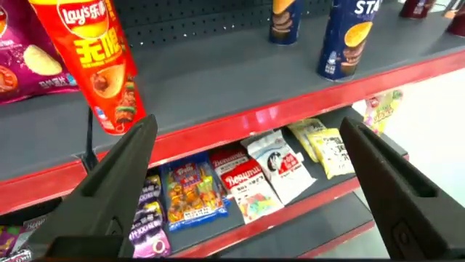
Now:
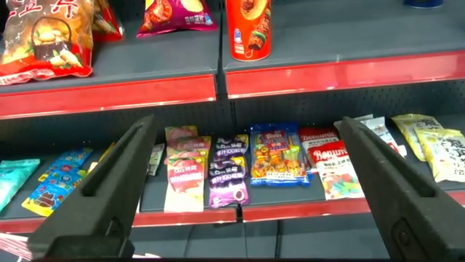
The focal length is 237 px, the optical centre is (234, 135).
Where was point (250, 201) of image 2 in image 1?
[172, 250]
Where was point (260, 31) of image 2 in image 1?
[125, 105]
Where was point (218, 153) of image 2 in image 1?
hidden
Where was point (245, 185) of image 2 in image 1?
[164, 232]
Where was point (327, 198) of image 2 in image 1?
[246, 221]
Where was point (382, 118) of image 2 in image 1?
[279, 130]
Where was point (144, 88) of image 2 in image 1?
out of view
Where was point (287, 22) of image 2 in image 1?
[164, 72]
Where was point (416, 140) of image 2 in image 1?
[309, 144]
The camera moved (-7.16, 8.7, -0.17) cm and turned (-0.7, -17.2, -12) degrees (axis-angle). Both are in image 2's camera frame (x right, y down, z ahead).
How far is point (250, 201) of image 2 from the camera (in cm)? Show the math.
Same point in image 1: (172, 250)
Lens distortion: small
With the camera's turn undone = (172, 250) rotated by (0.7, 17.2, 12) degrees = (223, 234)
Parallax in y = 234 - 201 = 33 px
Pixels from centre = 234 - 135 = 99 px
Depth = (focal length * move down - pixels from centre * move ahead) / parallax = (237 * 8.7 - 99 * (-0.17)) / 33 = (2061.9 - (-16.83)) / 33 = 2078.73 / 33 = 63.0 cm
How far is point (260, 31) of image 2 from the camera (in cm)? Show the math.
Same point in image 1: (125, 105)
Lens distortion: small
With the camera's turn undone = (125, 105) rotated by (0.7, 17.2, 12) degrees = (210, 91)
Parallax in y = 91 - 31 = 60 px
Pixels from centre = 91 - 135 = -44 px
Depth = (focal length * move down - pixels from centre * move ahead) / parallax = (237 * 8.7 - (-44) * (-0.17)) / 60 = (2061.9 - 7.48) / 60 = 2054.42 / 60 = 34.2 cm
